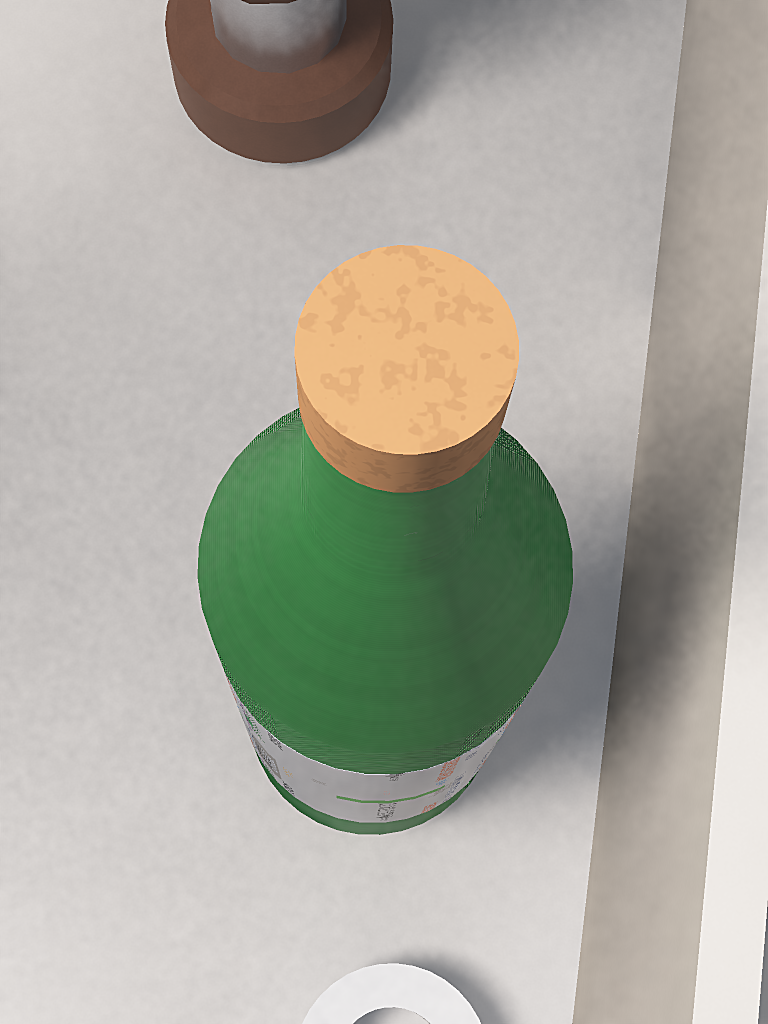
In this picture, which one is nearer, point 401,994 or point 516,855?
point 401,994

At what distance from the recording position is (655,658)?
1.398 ft

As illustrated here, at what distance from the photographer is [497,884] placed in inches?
19.22

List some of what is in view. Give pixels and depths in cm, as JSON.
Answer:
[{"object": "bottle", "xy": [387, 549], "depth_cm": 25.4}]

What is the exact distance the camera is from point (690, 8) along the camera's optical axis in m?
0.562

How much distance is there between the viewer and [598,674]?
50.7cm

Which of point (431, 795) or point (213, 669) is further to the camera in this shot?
point (213, 669)

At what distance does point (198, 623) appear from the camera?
20.03 inches

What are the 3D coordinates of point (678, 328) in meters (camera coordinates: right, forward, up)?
(0.087, 0.475, 0.054)

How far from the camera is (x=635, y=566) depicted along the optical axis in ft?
1.607

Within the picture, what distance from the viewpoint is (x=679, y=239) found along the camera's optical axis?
1.646 feet

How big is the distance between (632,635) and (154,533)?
156 mm

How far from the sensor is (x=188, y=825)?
49.1cm

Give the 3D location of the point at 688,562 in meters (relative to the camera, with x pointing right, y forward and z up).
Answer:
(0.076, 0.398, -0.013)

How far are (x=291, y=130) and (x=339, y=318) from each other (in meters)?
0.332

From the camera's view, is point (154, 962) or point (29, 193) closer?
point (154, 962)

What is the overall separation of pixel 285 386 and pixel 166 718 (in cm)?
11.6

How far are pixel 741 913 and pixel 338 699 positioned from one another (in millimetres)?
95
